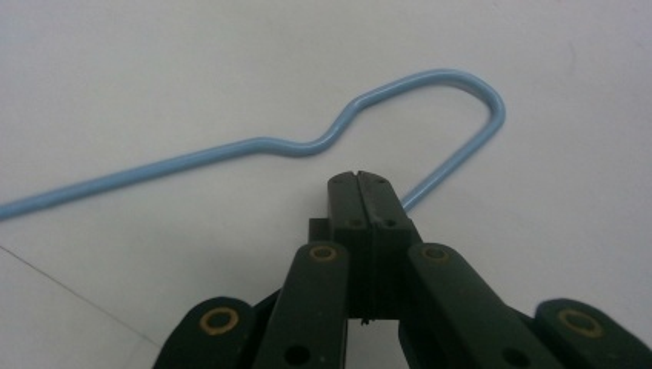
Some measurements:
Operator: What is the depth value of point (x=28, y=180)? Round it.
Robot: 0.12 metres
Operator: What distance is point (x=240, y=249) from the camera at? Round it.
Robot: 0.11 metres
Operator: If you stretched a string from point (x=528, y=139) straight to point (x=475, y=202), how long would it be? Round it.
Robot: 0.03 metres
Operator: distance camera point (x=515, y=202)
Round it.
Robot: 0.12 metres
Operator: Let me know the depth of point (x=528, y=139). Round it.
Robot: 0.12 metres
